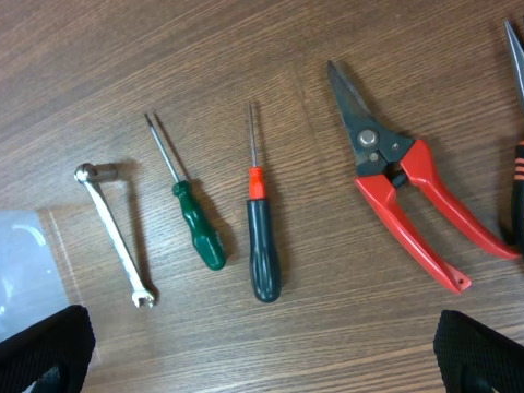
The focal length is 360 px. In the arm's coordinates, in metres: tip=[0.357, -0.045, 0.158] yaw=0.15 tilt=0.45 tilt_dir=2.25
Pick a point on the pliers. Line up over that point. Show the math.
Pliers: at (386, 151)
Spot straight below the gripper: (319, 233)
Error right in the picture ≈ 0.044 m
Error up in the picture ≈ 0.059 m
Picture right, in the arm's axes = (cos(yaw), sin(yaw)) = (cos(0.15), sin(0.15)) = (0.989, 0.149)
Picture up, in the arm's axes = (-sin(yaw), cos(yaw)) = (-0.149, 0.989)
Move = error right · picture right + error up · picture up = 0.044 · (0.989, 0.149) + 0.059 · (-0.149, 0.989) = (0.035, 0.065) m
Target = tip + move = (0.357, -0.045) + (0.035, 0.065) = (0.392, 0.020) m
Length of the move = √(0.035² + 0.065²) = 0.074 m
Already lined up (within 0.02 m)? 0.074 ≥ 0.02, so no
